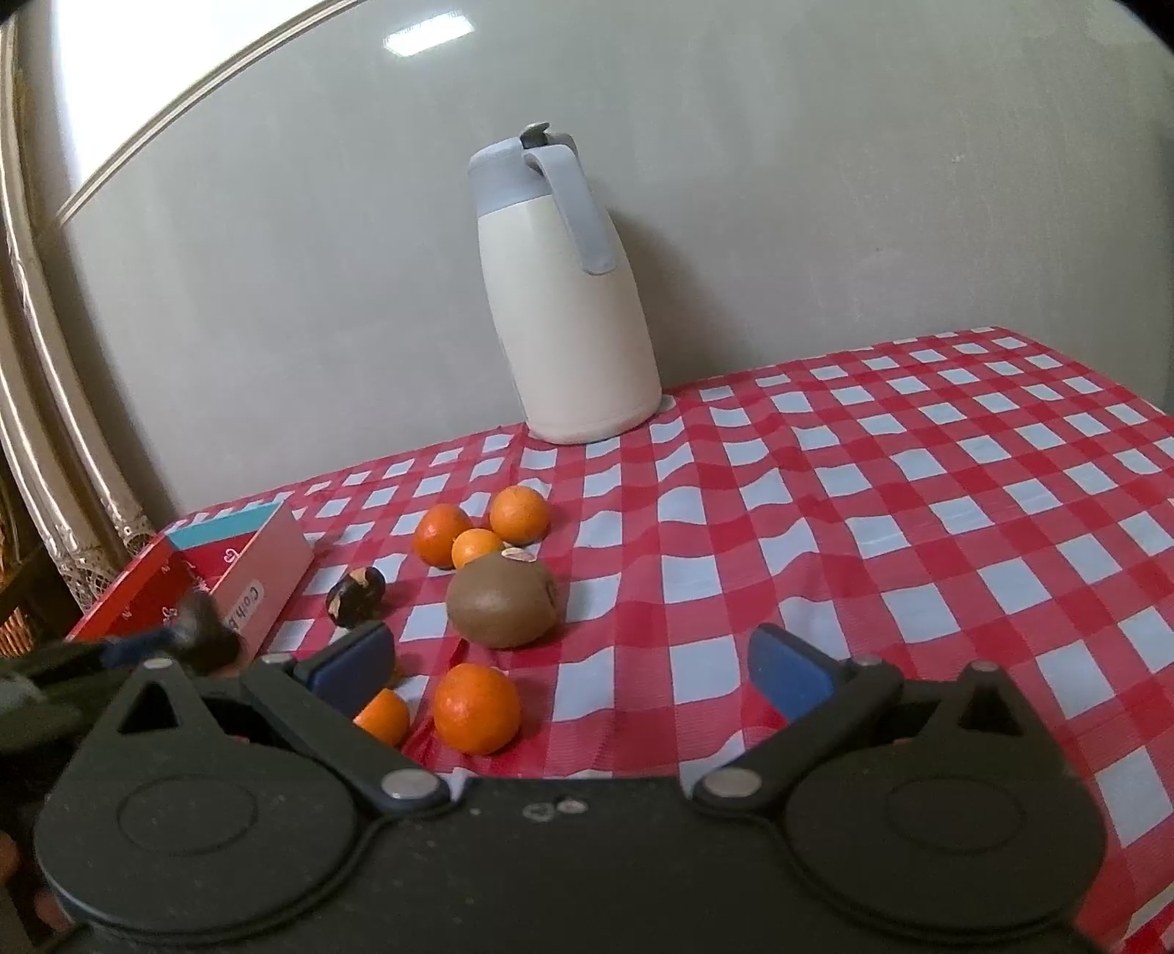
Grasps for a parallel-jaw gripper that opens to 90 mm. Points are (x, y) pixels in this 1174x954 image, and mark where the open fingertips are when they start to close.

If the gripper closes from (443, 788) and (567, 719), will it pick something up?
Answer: No

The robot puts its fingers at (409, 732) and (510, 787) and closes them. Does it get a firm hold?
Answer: No

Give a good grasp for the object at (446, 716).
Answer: [[429, 759], [543, 691]]

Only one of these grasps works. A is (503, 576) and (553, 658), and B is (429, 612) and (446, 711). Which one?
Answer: A

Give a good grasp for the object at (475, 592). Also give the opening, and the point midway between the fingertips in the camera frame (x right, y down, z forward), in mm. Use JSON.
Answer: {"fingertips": [[439, 650], [564, 573]], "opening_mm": 80, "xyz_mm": [-37, 60, 284]}

